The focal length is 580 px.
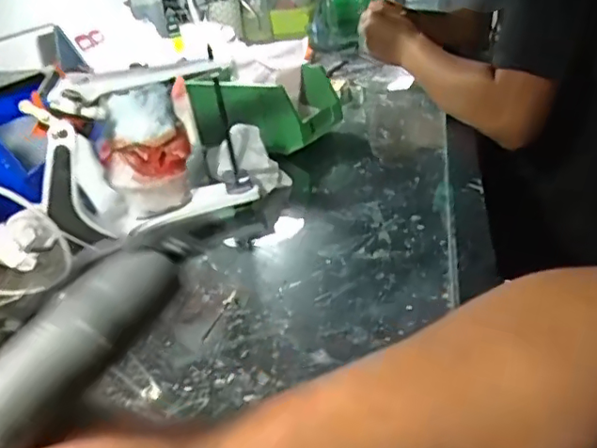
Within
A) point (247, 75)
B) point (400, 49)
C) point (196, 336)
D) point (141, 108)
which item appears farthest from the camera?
point (400, 49)

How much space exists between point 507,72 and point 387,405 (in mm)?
554

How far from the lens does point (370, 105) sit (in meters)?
0.890

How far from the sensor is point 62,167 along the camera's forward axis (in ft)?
1.483

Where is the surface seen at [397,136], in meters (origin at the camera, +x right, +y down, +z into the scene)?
(0.125, -0.110, 0.722)

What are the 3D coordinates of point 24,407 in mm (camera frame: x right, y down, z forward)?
(-76, 51, 167)

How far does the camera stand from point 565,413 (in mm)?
239

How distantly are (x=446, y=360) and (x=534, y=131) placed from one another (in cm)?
57.6

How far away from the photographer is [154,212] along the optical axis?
54.0 centimetres

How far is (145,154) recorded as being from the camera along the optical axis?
0.523m

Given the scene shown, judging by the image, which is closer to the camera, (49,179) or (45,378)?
(45,378)

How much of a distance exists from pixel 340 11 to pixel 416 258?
145.2cm

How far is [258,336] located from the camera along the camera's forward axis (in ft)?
1.320

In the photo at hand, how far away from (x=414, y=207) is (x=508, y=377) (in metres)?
0.314

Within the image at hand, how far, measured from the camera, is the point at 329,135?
0.757 m

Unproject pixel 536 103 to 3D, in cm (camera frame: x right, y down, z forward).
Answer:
(29.3, -14.9, 69.4)

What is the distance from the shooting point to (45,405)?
0.557ft

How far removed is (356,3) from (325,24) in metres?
0.112

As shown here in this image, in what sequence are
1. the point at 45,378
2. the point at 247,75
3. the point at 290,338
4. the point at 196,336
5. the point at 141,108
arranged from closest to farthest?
the point at 45,378
the point at 290,338
the point at 141,108
the point at 196,336
the point at 247,75

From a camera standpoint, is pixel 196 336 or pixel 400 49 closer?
pixel 196 336

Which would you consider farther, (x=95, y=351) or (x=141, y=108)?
(x=141, y=108)

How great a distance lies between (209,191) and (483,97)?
0.392 metres

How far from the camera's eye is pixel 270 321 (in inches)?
16.28
